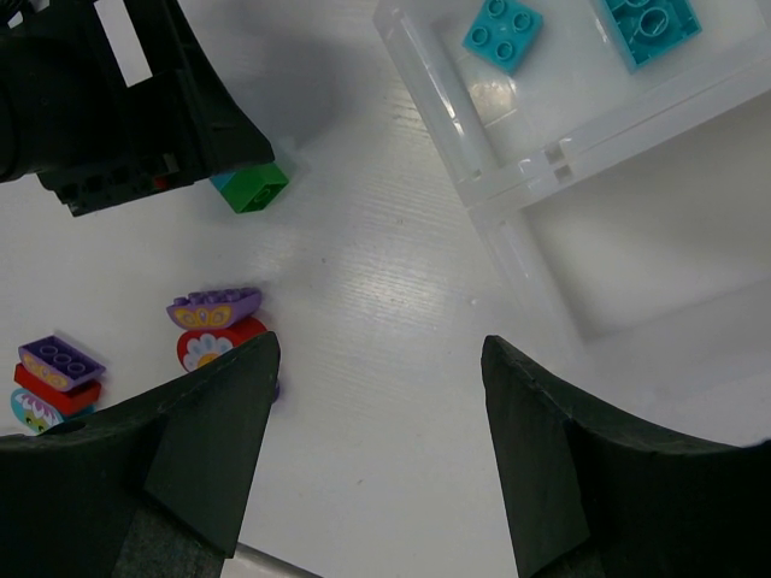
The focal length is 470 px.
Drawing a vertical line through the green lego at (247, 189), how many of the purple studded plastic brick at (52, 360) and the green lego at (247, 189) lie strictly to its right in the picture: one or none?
none
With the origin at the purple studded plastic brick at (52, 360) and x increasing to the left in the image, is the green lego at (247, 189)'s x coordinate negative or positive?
negative
